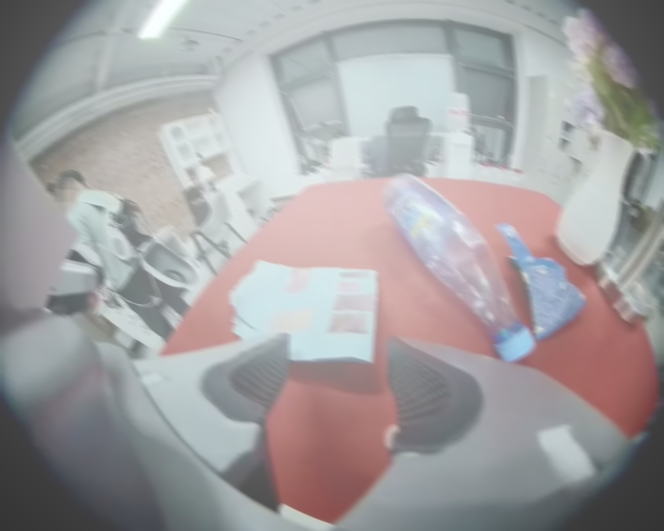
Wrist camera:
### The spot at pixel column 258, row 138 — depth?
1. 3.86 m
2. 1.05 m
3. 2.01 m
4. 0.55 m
3

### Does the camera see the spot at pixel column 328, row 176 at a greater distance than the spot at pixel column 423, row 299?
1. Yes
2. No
1

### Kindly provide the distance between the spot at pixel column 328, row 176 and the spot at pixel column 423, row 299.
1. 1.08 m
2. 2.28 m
2

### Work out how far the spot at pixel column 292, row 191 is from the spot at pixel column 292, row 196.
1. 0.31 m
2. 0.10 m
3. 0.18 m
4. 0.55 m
2

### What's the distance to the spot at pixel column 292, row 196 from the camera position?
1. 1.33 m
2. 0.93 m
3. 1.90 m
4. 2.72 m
4

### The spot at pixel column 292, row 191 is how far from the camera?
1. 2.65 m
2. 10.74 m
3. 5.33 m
1

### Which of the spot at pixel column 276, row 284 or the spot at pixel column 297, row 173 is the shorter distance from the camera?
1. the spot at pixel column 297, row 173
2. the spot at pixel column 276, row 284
2

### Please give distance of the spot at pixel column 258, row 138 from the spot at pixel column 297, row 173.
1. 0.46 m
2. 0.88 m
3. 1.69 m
2

